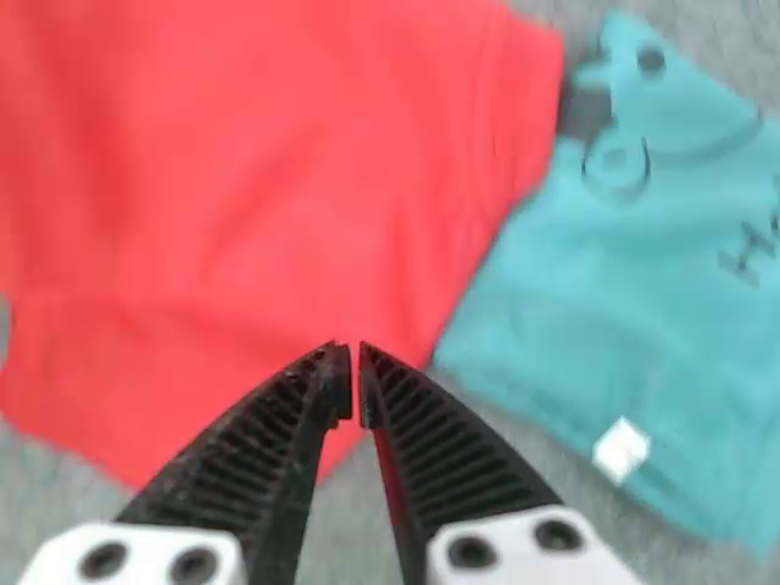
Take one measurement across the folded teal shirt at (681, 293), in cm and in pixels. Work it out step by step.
Real size ~ 14.3 cm
Opposite edges: (597, 461), (771, 116)
Apparent size = sqrt((771 - 597)**2 + (461 - 116)**2) = 386 px
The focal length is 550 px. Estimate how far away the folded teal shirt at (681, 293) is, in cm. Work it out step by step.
Distance from the camera = focal length * real size / apparent size = 550 * 14.3 / 386 = 20.4 cm
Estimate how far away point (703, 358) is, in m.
0.217
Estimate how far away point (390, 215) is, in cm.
20.5
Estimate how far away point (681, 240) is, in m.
0.209
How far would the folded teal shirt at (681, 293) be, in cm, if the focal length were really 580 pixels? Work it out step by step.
Distance from the camera = focal length * real size / apparent size = 580 * 14.3 / 386 = 21.5 cm
